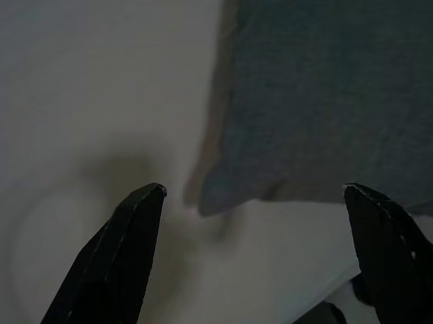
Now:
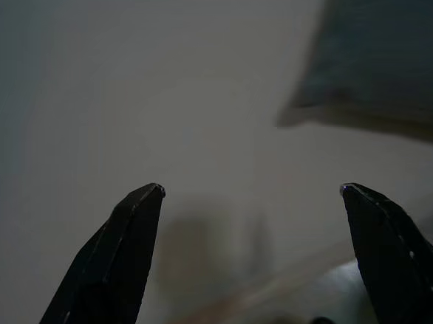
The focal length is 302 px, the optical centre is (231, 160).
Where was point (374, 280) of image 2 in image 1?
on the gripper
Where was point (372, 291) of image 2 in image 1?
on the gripper
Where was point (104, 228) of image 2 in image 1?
on the gripper
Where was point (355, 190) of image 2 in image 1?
on the gripper
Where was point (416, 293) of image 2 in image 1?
on the gripper
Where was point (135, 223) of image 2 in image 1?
on the gripper
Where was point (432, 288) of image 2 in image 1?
on the gripper
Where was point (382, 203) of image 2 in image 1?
on the gripper
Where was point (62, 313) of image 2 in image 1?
on the gripper
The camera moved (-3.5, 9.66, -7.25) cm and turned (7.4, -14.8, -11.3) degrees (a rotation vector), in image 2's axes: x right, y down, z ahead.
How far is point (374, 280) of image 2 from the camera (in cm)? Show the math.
Match in image 1: it moves with the camera, so can't triangulate
Depth by eye ≈ 8.5 cm
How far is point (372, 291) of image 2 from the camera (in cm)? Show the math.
Match in image 1: it moves with the camera, so can't triangulate
Depth by eye ≈ 8.6 cm
